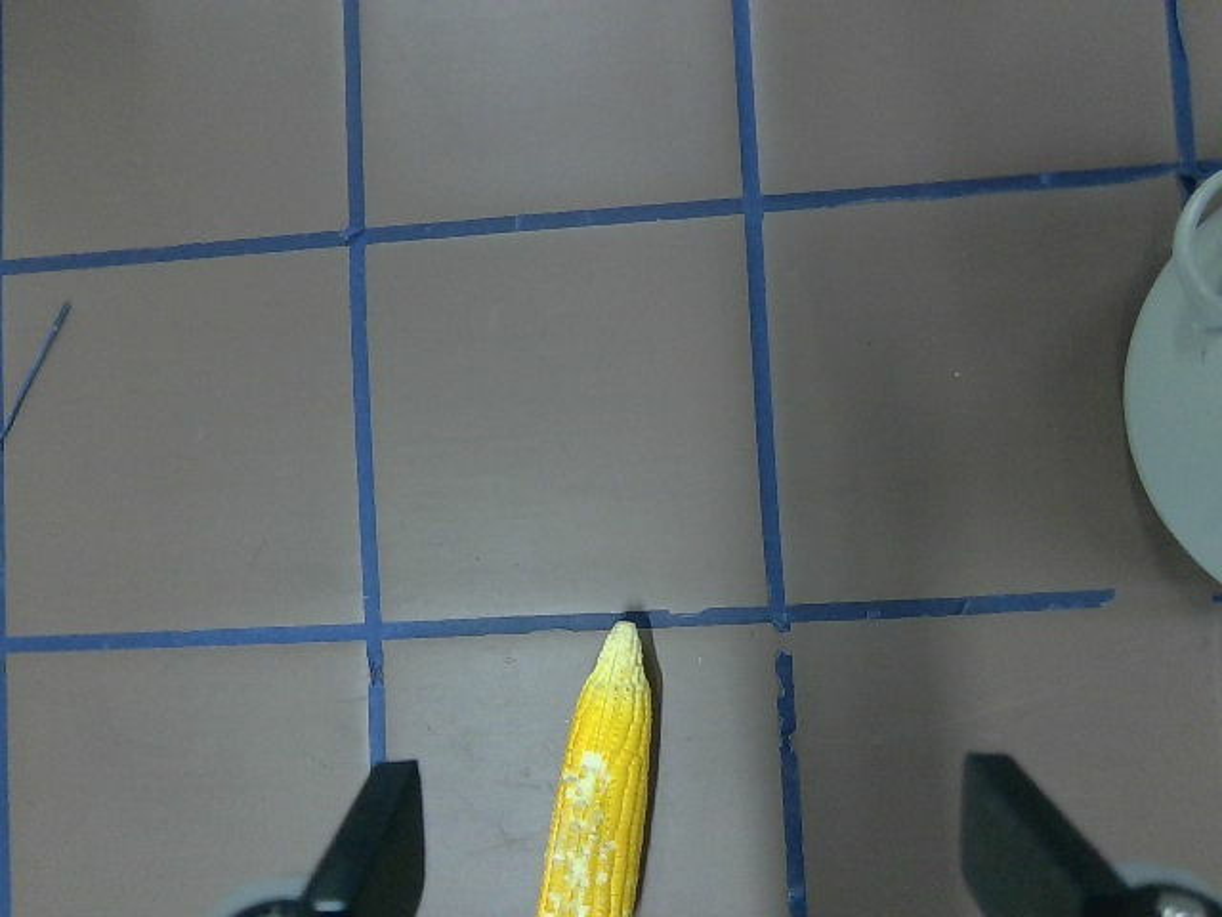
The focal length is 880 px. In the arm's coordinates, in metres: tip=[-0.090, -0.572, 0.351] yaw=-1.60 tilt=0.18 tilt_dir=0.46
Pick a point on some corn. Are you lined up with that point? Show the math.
Corn: pixel (592, 868)
Where the gripper would land: (693, 594)
Offset right in the image ≈ -0.056 m
Offset up in the image ≈ -0.140 m
Image right, in the arm's axes = (cos(yaw), sin(yaw)) = (cos(-1.60), sin(-1.60)) = (-0.029, -1.000)
Image up, in the arm's axes = (-sin(yaw), cos(yaw)) = (1.000, -0.029)
Move = offset right × image right + offset up × image up = -0.056 × (-0.029, -1.000) + (-0.140) × (1.000, -0.029) = (-0.138, 0.060) m
New position = tip + move = (-0.090, -0.572) + (-0.138, 0.060) = (-0.228, -0.512) m
Length of the move = √((-0.138)² + 0.060²) = 0.150 m
Lined up (within 0.02 m)? 0.150 ≥ 0.02, so no
